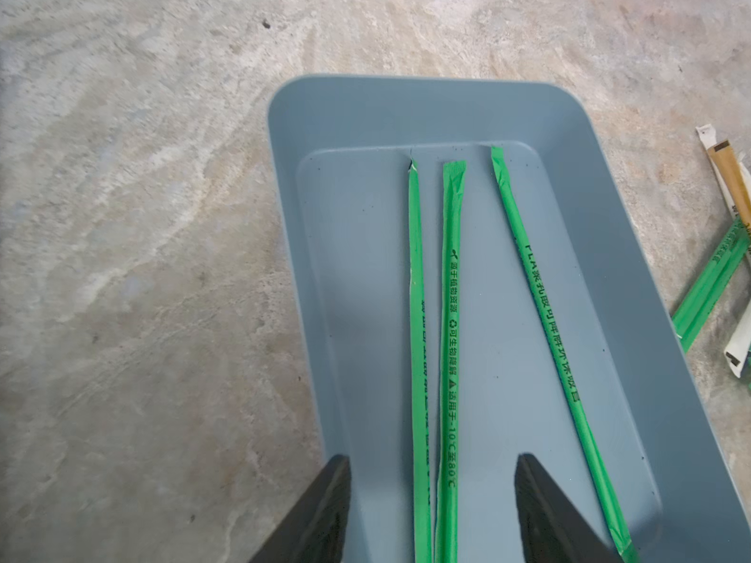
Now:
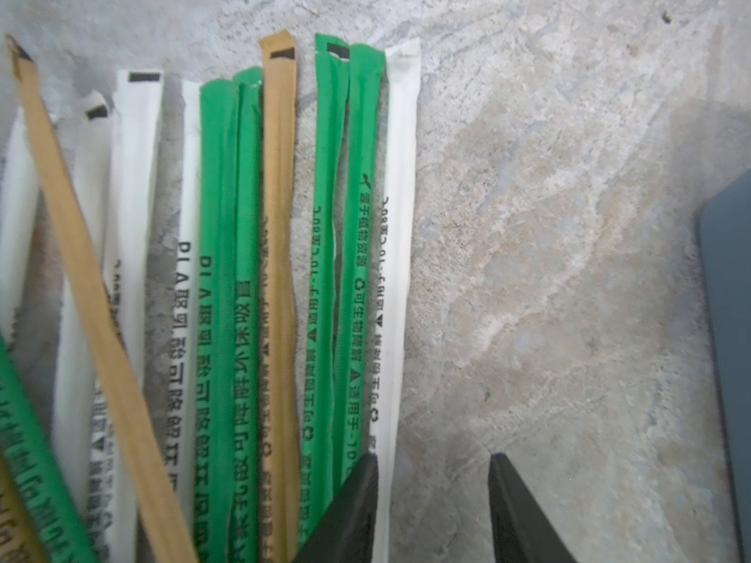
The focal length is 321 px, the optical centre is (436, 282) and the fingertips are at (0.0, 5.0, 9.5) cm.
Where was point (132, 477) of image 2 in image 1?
out of view
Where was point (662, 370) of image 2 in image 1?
[269, 285]
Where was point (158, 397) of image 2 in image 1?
out of view
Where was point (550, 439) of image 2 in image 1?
[163, 358]
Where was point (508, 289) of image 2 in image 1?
[115, 249]
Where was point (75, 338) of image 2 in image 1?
out of view
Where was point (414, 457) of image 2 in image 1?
[11, 409]
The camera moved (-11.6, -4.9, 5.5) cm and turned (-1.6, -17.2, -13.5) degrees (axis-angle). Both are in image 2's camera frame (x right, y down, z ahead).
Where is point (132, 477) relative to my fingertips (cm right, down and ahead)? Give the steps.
Same point in image 1: out of view, so can't triangulate
Estimated depth ≈ 8.9 cm
Right of the camera ≈ -8.4 cm
Down from the camera ≈ 5.0 cm
Offset = (right, down, depth) - fingertips = (-8.4, 5.0, 8.9) - (0.0, 5.0, 9.5) = (-8.4, 0.0, -0.6) cm
Between the fingers? no
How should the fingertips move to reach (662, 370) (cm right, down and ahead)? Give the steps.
Same point in image 1: (269, 285)
Lens distortion: small
Corrected for the turn = (269, 285) rotated by (1.6, 17.2, 13.5) degrees = (381, 252)
Shift in x = 381 - 662 = -281 px
Pixels from centre = 381 - 436 = -55 px
Depth = (focal length · move right - pixels from centre · move ahead) / shift = (321 · (-11.6) - (-55) · 5.5) / (-281) = (-3723.6 - (-302.5)) / (-281) = -3421.1 / (-281) = 12.2 cm
Right of the camera ≈ 8.6 cm
Down from the camera ≈ 3.1 cm
Offset = (right, down, depth) - fingertips = (8.6, 3.1, 12.2) - (0.0, 5.0, 9.5) = (8.6, -1.9, 2.7) cm
Between the fingers? no
